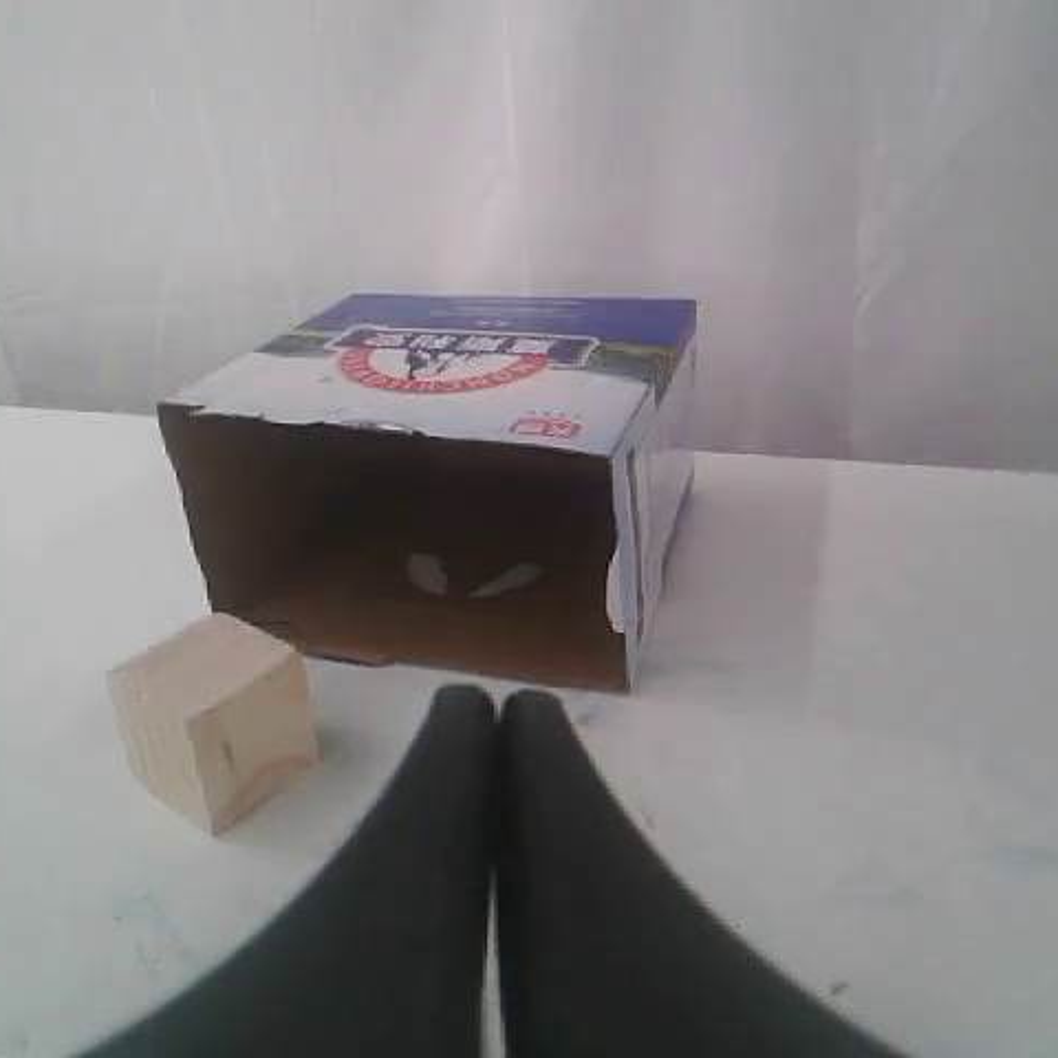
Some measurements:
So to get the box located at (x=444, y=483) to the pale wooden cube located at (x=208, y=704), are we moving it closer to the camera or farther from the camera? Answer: Closer
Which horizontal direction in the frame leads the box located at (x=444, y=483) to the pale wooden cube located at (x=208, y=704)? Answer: Left
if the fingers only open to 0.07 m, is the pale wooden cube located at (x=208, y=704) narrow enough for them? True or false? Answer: False
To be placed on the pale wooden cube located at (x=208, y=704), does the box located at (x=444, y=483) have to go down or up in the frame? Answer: Down
